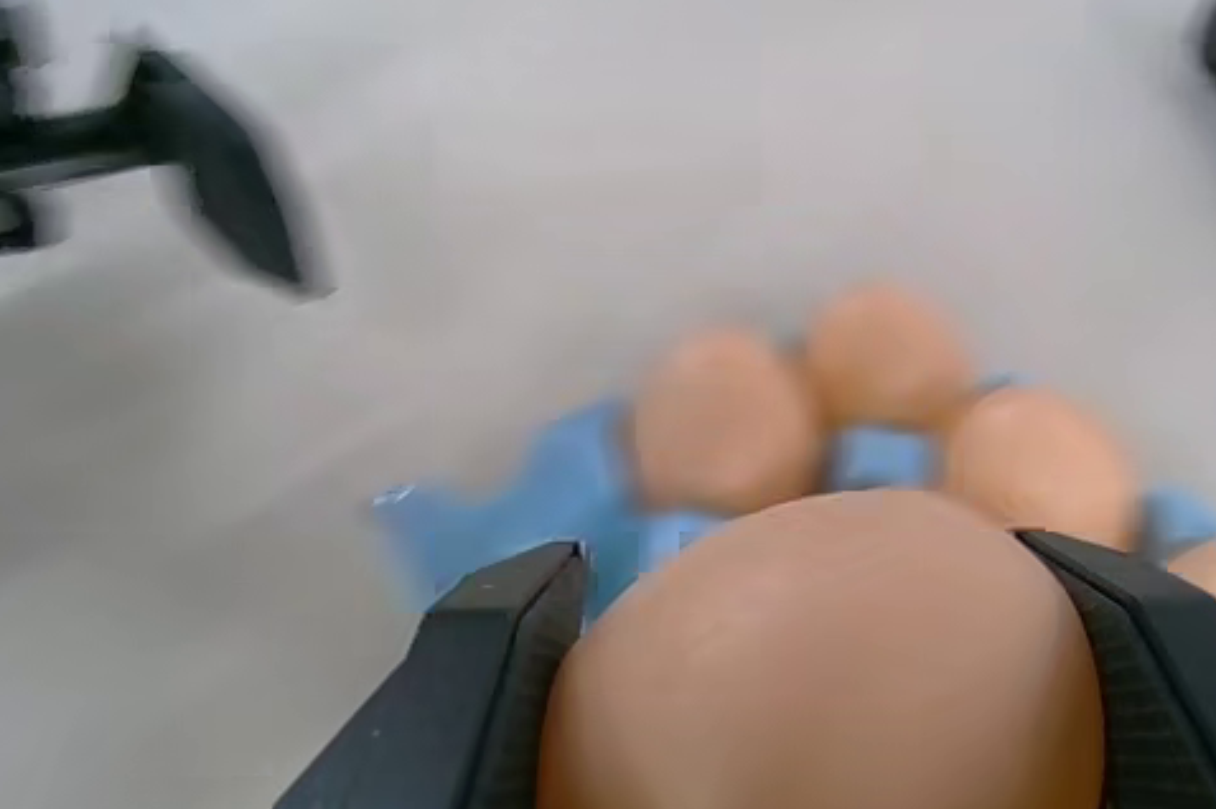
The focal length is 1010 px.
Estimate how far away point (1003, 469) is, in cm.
20.5
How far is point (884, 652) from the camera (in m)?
0.07
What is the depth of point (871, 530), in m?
0.08
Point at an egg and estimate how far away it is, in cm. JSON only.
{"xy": [820, 751], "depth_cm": 7.1}
